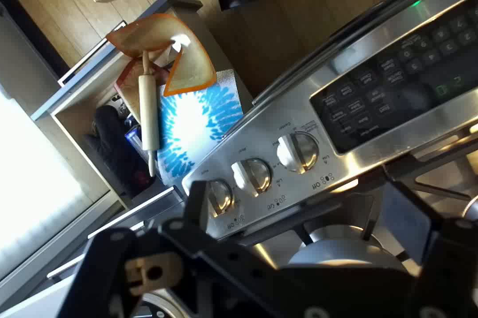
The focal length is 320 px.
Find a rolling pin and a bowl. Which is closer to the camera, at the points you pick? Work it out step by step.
Rolling pin: pixel (149, 112), depth ≈ 119.0 cm
Bowl: pixel (345, 255), depth ≈ 36.8 cm
Comparison: 36.8 < 119.0
Closer: bowl
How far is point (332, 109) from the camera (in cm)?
41.4
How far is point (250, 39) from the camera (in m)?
1.25
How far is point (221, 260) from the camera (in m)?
0.09
